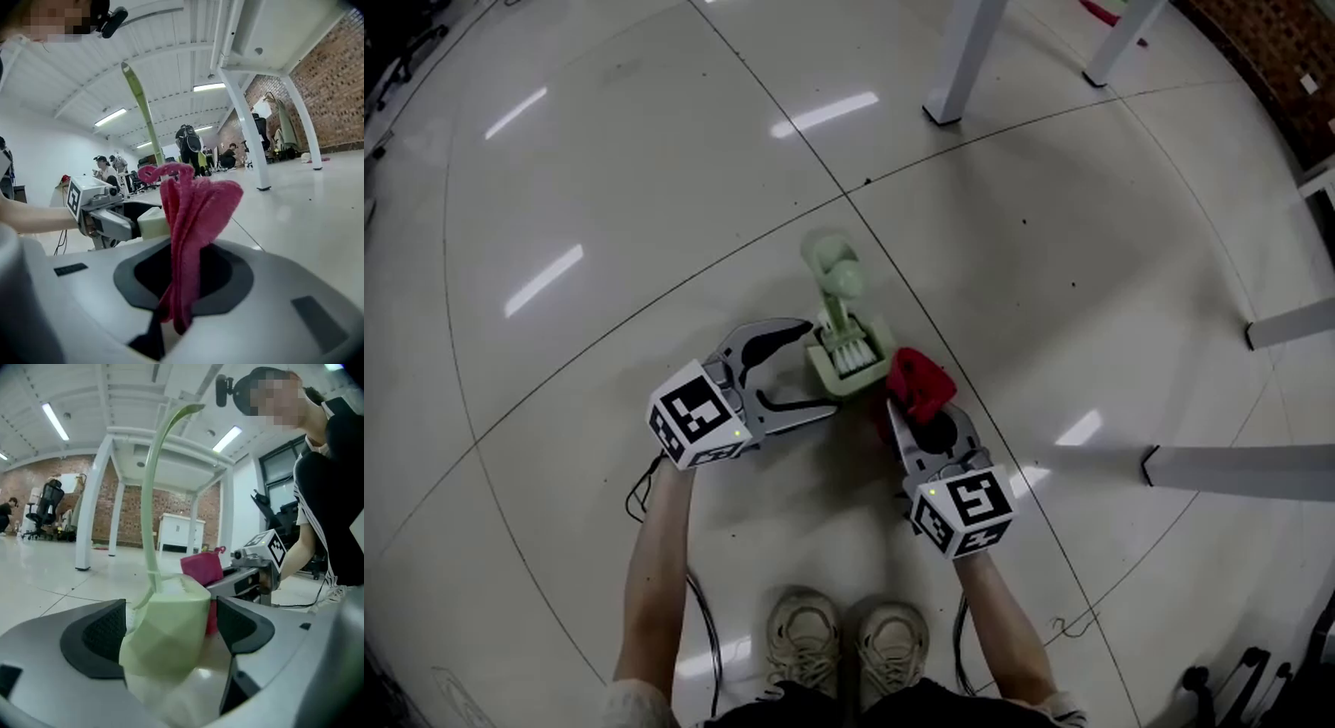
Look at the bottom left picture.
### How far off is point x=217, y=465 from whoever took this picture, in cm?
57.5

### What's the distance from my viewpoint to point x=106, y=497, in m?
2.090

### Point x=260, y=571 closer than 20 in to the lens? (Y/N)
Y

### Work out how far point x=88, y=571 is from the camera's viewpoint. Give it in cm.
36.6

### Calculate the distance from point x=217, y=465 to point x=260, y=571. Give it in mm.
691

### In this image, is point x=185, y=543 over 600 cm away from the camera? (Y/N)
N

